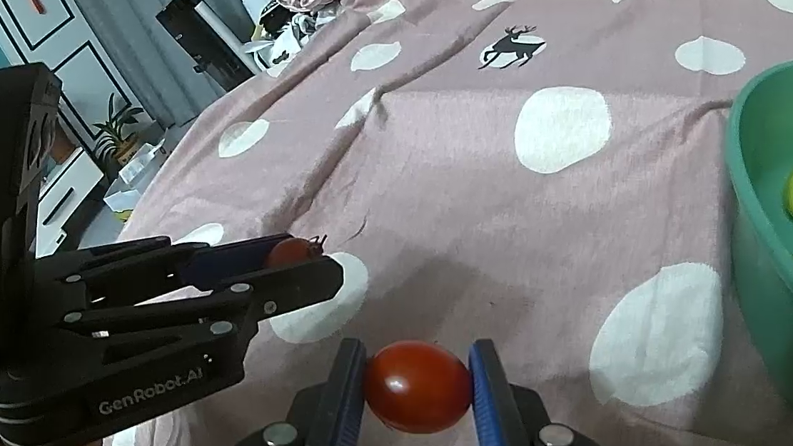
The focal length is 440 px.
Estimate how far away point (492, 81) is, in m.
0.37
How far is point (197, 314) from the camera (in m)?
0.13
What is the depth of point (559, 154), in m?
0.28
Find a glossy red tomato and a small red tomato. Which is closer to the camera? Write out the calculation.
Glossy red tomato: at (417, 386), depth ≈ 10.4 cm
Small red tomato: at (294, 250), depth ≈ 18.0 cm
Compare the depths: 10.4 < 18.0
Closer: glossy red tomato
